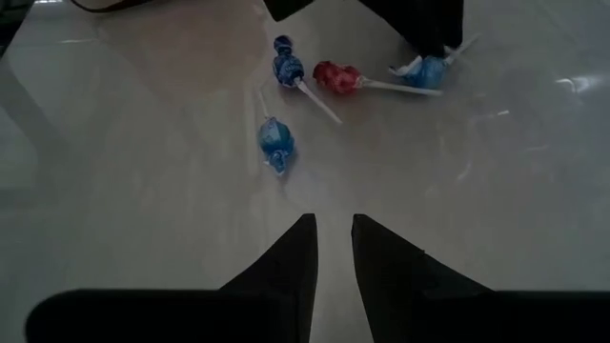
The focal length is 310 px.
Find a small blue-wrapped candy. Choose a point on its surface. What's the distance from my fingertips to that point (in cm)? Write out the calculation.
Where the fingertips would meet: pixel (337, 226), depth ≈ 10.9 cm
Small blue-wrapped candy: pixel (276, 141), depth ≈ 17.5 cm
Ahead = object depth - fingertip depth = 17.5 - 10.9 = 6.6 cm
Right of the fingertips ≈ -2.8 cm
Down from the fingertips ≈ -3.7 cm
Distance = √(ahead² + right² + down²) = √(6.6² + (-2.8)² + (-3.7)²) = 8.1 cm
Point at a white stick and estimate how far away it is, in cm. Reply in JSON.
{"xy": [301, 85], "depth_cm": 20.5}
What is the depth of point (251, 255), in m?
0.157
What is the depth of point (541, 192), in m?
0.154
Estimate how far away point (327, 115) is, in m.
0.200
